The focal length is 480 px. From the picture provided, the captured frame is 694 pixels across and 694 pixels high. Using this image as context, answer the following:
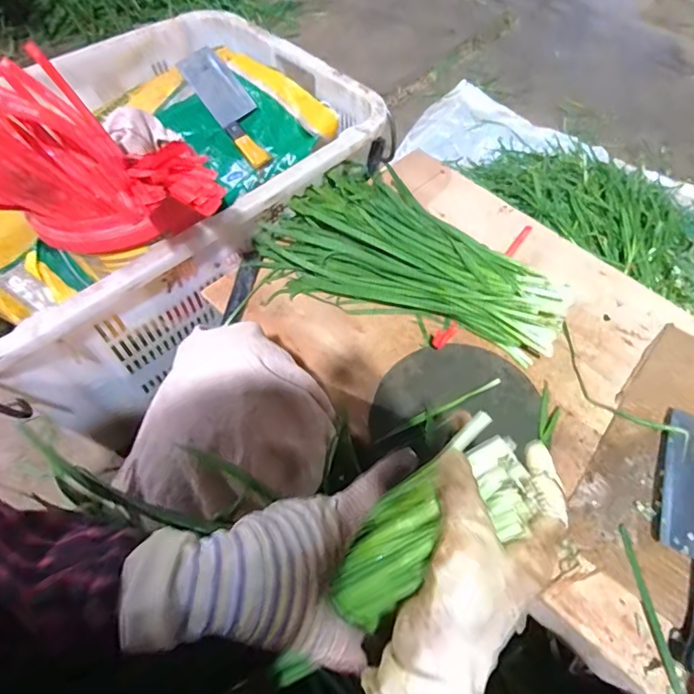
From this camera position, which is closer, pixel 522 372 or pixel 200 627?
pixel 200 627

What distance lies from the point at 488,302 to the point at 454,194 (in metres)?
0.264

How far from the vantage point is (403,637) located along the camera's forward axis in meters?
0.254

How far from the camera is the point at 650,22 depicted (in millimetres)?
1429

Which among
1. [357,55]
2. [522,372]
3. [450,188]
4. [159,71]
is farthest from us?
[357,55]

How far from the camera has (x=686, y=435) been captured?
20.07 inches

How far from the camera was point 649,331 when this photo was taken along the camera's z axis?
61.1cm

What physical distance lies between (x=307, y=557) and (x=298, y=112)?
2.242ft

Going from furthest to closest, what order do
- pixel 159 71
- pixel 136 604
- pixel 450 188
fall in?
pixel 159 71 → pixel 450 188 → pixel 136 604

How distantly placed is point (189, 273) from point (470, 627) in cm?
53.4

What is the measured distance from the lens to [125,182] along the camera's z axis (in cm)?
48.3

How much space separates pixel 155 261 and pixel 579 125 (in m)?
1.181

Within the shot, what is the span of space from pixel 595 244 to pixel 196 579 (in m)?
0.815

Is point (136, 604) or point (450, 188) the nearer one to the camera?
point (136, 604)

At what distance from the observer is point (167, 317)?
26.13 inches

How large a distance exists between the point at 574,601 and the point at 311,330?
0.421 m

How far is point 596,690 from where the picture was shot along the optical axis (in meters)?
0.549

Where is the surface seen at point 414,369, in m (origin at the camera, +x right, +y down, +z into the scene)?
(0.088, 0.027, 0.591)

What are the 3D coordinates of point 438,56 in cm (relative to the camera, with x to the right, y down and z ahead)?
(28.0, -86.8, 137.1)

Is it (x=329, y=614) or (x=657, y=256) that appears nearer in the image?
(x=329, y=614)

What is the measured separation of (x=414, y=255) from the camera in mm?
626

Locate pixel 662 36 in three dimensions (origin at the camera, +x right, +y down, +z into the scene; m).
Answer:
(1.004, -0.991, 1.384)

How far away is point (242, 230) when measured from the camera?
0.650m
